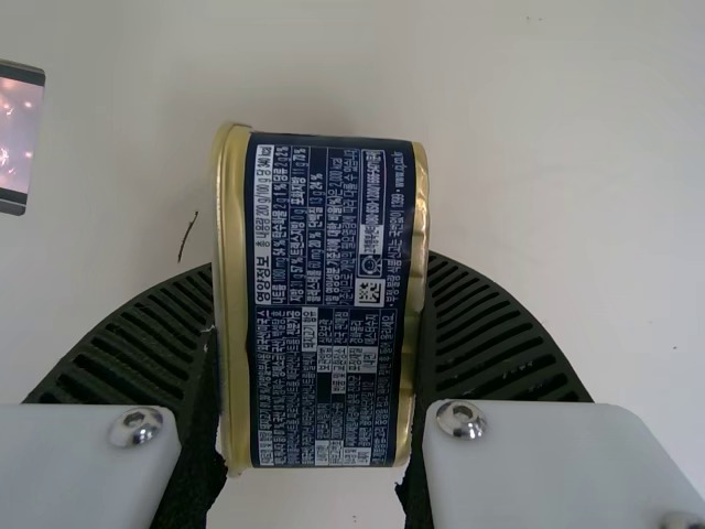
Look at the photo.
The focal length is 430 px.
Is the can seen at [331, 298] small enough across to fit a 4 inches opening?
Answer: yes
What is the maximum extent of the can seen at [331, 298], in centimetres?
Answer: 8.2 centimetres
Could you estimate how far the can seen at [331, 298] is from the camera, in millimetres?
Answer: 99 millimetres
